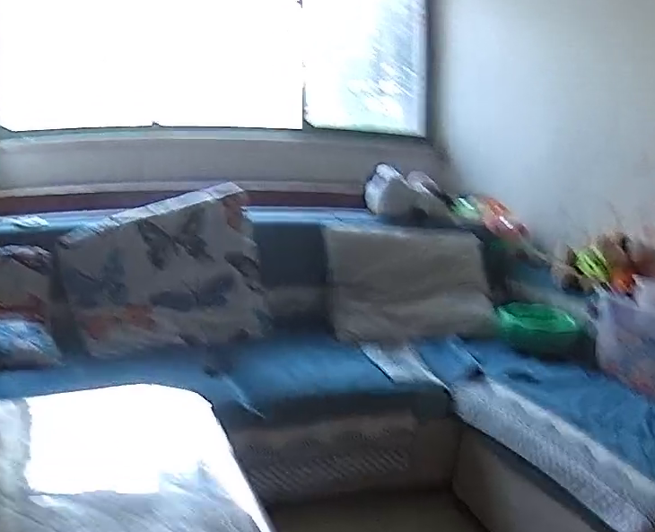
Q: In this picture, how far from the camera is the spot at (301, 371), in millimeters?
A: About 1753 mm
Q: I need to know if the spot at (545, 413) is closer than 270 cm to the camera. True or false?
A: True
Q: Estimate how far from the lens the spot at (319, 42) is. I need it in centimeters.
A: About 300.2 cm
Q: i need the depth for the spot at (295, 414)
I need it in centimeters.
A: About 158.4 cm
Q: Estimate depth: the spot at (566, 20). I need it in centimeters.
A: About 246.8 cm
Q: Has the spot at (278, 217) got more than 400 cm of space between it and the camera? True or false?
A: False
